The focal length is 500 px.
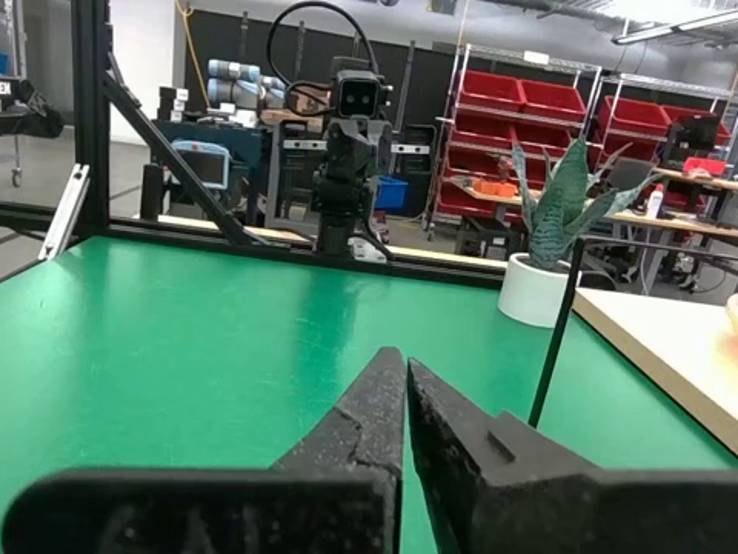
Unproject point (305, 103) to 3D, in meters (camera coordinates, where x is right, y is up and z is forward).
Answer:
(-0.079, 0.213, 0.611)

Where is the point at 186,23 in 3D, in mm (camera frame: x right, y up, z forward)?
(-1285, 1781, 3448)

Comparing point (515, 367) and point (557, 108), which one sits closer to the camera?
point (515, 367)

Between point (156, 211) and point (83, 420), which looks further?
point (156, 211)

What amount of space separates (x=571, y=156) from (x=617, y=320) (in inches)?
13.39

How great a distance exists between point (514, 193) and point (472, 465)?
10.286ft

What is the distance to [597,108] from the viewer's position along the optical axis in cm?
382.8

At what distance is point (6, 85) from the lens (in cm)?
70.9

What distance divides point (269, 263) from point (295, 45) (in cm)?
337.2

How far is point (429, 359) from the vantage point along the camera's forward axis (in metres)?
0.51

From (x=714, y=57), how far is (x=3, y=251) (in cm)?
555.2

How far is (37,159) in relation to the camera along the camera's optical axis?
3426 mm

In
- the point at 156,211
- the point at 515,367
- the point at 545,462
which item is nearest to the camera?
the point at 545,462

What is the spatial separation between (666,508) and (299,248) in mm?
736

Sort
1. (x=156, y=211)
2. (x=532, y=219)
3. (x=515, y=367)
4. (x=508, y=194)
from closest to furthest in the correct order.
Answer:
(x=515, y=367) < (x=532, y=219) < (x=156, y=211) < (x=508, y=194)

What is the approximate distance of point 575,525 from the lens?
0.131 ft

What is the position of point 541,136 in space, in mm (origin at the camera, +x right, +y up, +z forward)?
(1268, 1036, 3722)

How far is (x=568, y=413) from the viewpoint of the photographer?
456mm

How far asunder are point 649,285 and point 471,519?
3876 millimetres

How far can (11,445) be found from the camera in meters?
0.30

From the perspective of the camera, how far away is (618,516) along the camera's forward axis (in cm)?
3.7

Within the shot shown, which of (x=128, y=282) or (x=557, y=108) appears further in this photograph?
(x=557, y=108)

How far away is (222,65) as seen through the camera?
245.2 centimetres
